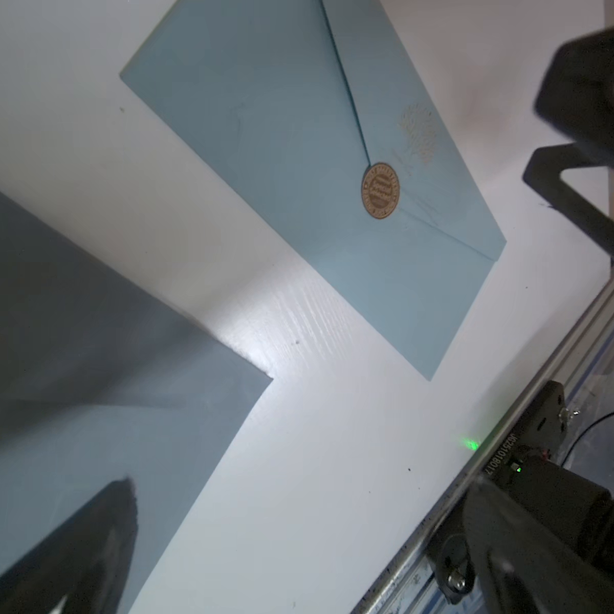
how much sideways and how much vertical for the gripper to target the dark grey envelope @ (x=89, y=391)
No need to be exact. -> left 8 cm, then up 1 cm
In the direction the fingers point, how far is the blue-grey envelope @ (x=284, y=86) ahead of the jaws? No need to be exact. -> 10 cm
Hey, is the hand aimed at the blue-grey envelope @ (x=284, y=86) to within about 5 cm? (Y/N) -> N
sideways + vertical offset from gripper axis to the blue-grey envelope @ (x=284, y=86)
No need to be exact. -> left 1 cm, then up 10 cm
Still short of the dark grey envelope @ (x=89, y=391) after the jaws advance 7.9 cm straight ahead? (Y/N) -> N
